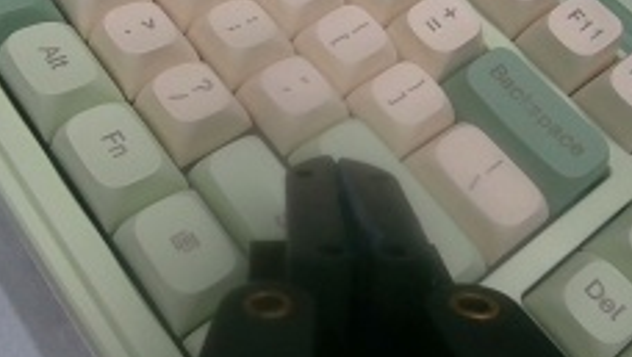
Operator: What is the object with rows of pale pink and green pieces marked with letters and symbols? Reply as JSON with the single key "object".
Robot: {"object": "keyboard"}
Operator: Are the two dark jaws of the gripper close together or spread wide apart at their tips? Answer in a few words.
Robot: Close together
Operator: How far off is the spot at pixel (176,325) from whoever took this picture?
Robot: It's 102 mm away.
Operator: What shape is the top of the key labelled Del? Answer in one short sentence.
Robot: It is a square with rounded corners.
